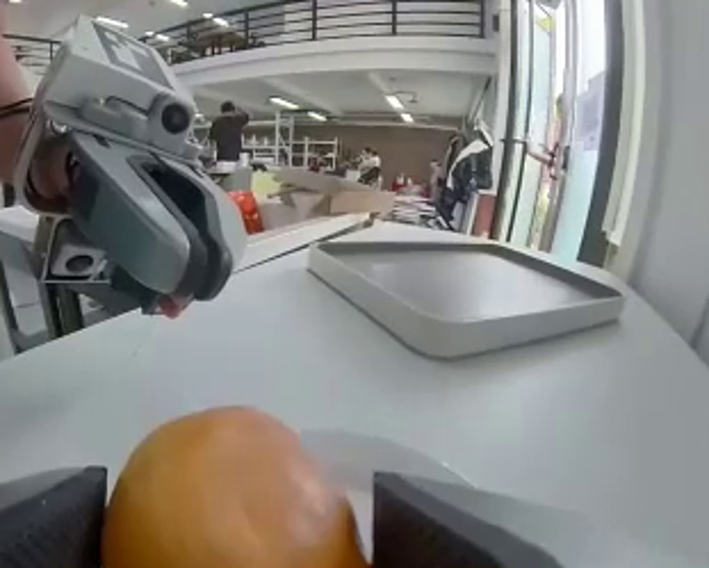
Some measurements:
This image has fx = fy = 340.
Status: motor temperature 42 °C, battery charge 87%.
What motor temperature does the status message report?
42 °C

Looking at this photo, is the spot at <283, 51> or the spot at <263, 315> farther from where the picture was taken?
the spot at <283, 51>

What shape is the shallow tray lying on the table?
It is rectangular with rounded corners and a low raised rim.

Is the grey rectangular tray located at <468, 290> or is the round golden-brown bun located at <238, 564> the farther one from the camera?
the grey rectangular tray

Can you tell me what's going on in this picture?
A round orange-brown item sits between two dark gripper fingers above a white table with a shallow tray, while another grey gripper device is held at the left in a large, busy indoor workspace.

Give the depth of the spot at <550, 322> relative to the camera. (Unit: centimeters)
about 36.8 centimeters

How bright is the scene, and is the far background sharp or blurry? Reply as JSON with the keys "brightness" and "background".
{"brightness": "bright", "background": "blurry"}

